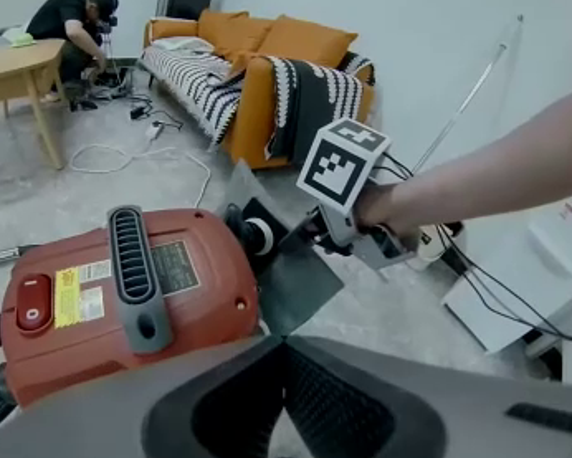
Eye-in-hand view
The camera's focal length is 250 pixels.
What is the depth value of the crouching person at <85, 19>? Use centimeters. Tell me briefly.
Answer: The depth of the crouching person at <85, 19> is 105.8 cm.
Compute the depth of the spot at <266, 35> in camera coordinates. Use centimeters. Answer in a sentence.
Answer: From where the picture was taken, the spot at <266, 35> is about 114.4 cm away.
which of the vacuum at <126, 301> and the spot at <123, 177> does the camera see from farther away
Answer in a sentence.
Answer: Between the vacuum at <126, 301> and the spot at <123, 177>, the object deeper in the scene is the spot at <123, 177>.
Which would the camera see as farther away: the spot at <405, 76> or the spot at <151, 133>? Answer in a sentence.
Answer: When the spot at <405, 76> and the spot at <151, 133> are compared by camera distance, the farther is the spot at <151, 133>.
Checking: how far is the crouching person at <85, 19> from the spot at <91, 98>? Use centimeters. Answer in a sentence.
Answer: As the crow flies, the crouching person at <85, 19> to the spot at <91, 98> is 56.5 cm.
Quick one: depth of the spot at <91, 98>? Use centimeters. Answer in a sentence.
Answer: By my estimate, the spot at <91, 98> is 137.1 cm from the camera.
